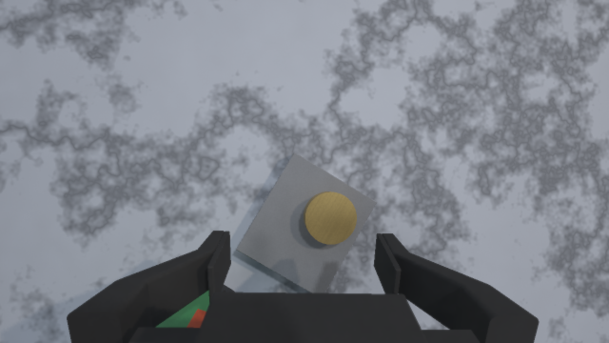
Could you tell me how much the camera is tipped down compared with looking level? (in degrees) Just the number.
85
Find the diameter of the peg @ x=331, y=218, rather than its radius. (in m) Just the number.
0.03
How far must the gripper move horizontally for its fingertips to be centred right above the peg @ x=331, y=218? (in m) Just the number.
0.02
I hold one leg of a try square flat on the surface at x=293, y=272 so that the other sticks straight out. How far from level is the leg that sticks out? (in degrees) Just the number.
90
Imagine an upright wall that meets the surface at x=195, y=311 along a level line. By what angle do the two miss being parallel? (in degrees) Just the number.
0
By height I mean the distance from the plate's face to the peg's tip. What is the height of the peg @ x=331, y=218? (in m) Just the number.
0.01
